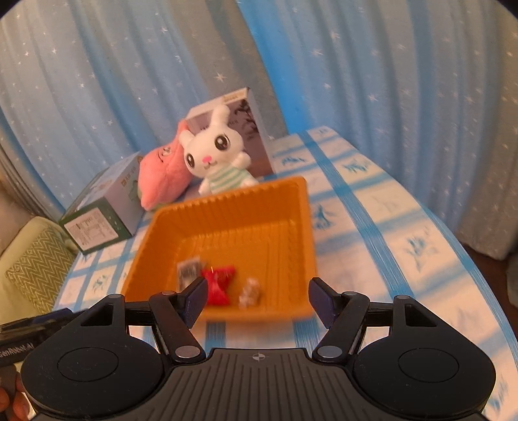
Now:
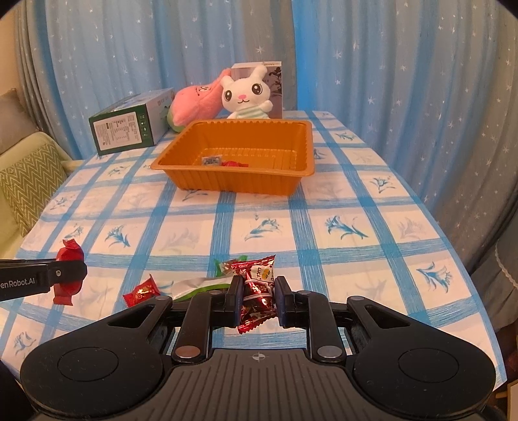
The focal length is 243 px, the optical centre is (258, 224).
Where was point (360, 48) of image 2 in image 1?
[341, 36]
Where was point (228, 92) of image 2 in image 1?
[189, 157]
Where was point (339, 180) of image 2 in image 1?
[360, 265]
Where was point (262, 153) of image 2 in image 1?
[251, 236]
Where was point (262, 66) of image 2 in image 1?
[222, 105]
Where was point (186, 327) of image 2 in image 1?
on the gripper
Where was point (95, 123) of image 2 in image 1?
[65, 226]
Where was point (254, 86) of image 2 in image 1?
[218, 140]
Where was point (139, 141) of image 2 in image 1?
[115, 236]
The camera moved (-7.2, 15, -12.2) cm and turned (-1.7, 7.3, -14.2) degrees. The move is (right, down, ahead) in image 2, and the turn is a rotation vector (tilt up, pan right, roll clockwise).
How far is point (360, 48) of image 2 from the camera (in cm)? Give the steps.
Same point in image 1: (341, 36)
Lens distortion: too large to triangulate
Depth by eye ≈ 57.4 cm
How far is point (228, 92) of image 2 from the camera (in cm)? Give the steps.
Same point in image 1: (189, 157)
Lens distortion: too large to triangulate
Depth by eye ≈ 53.0 cm
